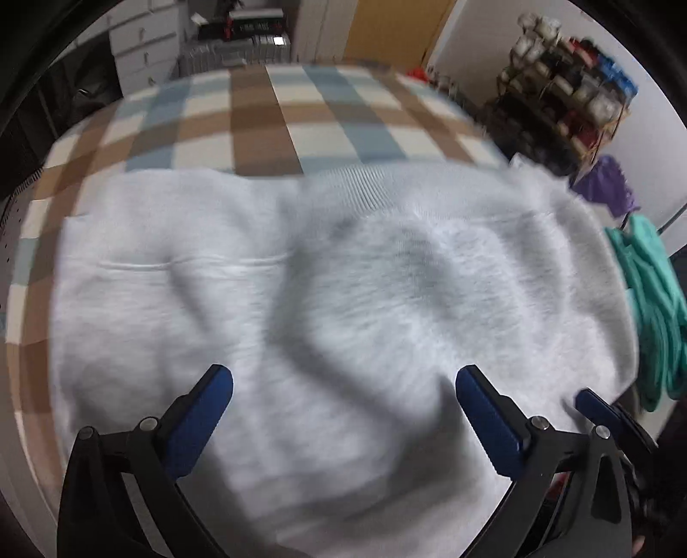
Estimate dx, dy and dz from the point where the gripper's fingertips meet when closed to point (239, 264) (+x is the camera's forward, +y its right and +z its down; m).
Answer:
(0.002, -0.054, -0.050)

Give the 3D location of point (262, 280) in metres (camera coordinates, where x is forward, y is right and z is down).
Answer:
(0.134, -0.042, -0.007)

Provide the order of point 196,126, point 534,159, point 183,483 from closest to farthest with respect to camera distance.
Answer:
point 183,483 < point 196,126 < point 534,159

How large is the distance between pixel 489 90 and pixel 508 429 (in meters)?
1.884

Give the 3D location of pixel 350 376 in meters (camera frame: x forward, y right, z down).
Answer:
(0.109, 0.003, 0.035)

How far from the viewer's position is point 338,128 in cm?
27.1

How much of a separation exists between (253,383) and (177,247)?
8.3 cm

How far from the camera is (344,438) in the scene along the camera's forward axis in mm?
101

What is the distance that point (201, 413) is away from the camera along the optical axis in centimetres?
8.5

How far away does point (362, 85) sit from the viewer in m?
0.343

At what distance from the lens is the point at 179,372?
10.7 cm

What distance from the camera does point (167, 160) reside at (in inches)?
7.97

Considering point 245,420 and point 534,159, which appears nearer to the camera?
point 245,420

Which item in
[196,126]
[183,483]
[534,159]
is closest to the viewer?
[183,483]

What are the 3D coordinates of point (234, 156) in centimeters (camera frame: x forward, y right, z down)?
(22.1, -10.7, -13.4)

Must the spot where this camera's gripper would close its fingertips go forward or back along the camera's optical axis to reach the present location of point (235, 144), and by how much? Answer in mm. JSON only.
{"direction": "forward", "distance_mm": 98}

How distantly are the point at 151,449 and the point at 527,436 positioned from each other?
0.386 feet

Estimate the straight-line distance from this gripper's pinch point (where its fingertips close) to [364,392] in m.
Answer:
0.026

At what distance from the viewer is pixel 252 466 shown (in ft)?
0.331

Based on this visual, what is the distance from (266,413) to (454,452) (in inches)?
3.47

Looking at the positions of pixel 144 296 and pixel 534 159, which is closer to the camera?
pixel 144 296

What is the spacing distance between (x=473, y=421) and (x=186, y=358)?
0.438 feet

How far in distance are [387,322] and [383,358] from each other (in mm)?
17

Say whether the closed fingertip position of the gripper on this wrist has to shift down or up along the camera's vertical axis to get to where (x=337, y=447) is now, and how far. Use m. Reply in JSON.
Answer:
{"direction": "down", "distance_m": 0.030}

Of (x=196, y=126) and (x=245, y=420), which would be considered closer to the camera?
(x=245, y=420)

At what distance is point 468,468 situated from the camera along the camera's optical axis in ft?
0.320

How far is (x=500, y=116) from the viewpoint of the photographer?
3.333 ft
